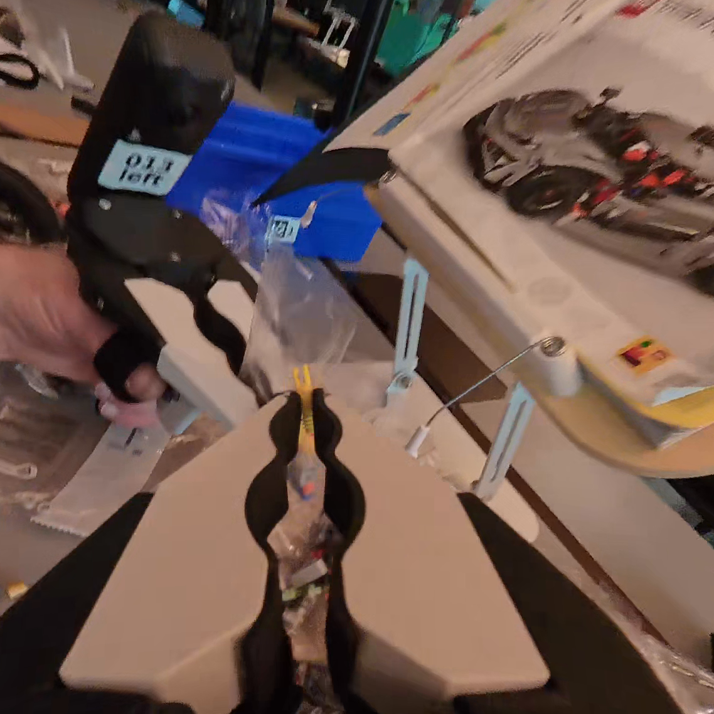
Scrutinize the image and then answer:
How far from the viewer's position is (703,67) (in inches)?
12.71

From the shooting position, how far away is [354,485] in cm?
9.4

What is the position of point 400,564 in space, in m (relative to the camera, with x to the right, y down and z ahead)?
(0.007, 0.034, 0.076)

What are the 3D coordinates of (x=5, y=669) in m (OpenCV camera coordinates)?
(-0.045, 0.040, 0.053)

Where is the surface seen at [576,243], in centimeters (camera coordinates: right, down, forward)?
(11.1, -5.1, 29.1)

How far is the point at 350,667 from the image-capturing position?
6.9cm

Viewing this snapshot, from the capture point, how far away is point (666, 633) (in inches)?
14.63

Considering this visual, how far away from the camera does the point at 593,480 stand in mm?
503

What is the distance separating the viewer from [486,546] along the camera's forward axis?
8.1 centimetres

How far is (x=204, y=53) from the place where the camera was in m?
0.23

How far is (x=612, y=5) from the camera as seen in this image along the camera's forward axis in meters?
0.39

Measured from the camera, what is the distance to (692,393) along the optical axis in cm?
22.2
